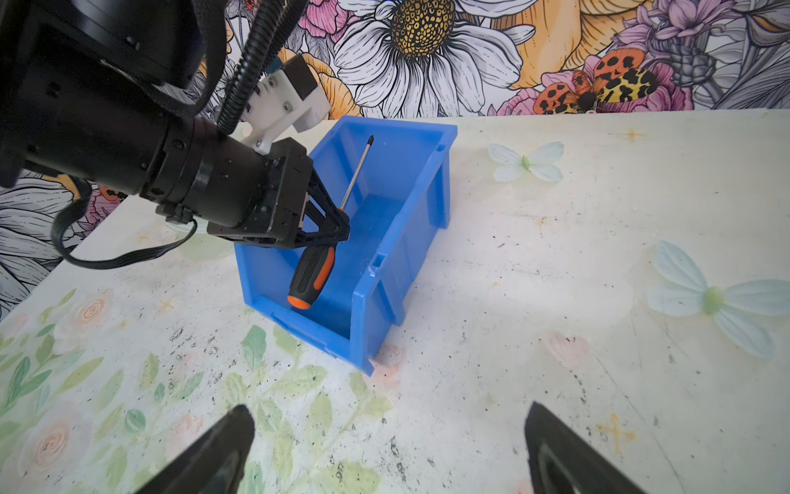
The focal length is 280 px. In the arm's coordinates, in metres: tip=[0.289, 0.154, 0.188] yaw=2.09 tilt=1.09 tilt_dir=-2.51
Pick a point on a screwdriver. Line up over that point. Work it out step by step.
Screwdriver: at (317, 261)
Where the gripper would land: (430, 449)
Gap right in the image ≈ -0.082 m
Gap up in the image ≈ 0.131 m
Image right, in the arm's axes = (cos(yaw), sin(yaw)) = (cos(2.09), sin(2.09)) = (-0.496, 0.868)
Image up, in the arm's axes = (-sin(yaw), cos(yaw)) = (-0.868, -0.496)
Move = gap right × image right + gap up × image up = -0.082 × (-0.496, 0.868) + 0.131 × (-0.868, -0.496) = (-0.073, -0.136) m
Target = tip + move = (0.289, 0.154) + (-0.073, -0.136) = (0.216, 0.018) m
Length of the move = √((-0.073)² + (-0.136)²) = 0.154 m
Lined up before the move (within 0.02 m)? 0.154 ≥ 0.02, so no
